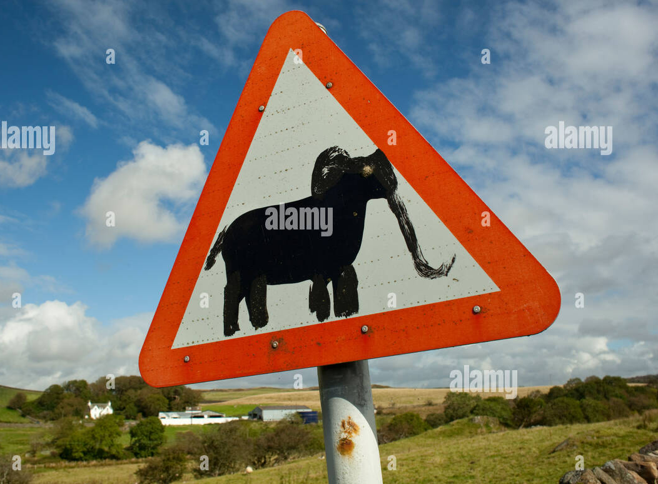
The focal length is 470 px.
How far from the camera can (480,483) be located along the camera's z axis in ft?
24.0

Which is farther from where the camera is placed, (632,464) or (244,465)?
(244,465)

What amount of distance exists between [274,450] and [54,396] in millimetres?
36863

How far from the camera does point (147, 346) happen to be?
174cm

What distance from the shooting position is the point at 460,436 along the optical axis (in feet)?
68.8

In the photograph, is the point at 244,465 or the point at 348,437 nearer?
the point at 348,437

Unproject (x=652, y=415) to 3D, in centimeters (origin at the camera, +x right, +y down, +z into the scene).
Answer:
(847, 457, 1282)

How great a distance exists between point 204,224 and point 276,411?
6889 cm

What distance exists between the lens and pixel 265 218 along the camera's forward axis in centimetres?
171

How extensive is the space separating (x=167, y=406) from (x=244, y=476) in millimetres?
64184

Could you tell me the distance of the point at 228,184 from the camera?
1840 millimetres

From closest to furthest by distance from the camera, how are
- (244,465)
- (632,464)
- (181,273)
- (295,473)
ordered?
(181,273) → (632,464) → (295,473) → (244,465)

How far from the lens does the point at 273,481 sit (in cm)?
1038

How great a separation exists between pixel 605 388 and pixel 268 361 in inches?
1578

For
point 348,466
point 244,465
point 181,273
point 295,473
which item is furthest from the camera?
point 244,465

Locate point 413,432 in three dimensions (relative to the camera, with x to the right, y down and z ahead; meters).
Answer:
(5.62, 12.81, 31.72)

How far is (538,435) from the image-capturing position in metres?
12.3

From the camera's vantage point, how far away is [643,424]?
11043 millimetres

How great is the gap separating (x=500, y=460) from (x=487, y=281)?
8889 mm

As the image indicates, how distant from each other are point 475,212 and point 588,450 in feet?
28.7

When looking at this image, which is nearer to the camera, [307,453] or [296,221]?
[296,221]

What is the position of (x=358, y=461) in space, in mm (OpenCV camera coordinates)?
(92, 691, 1471)

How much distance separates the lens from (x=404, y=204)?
159 cm
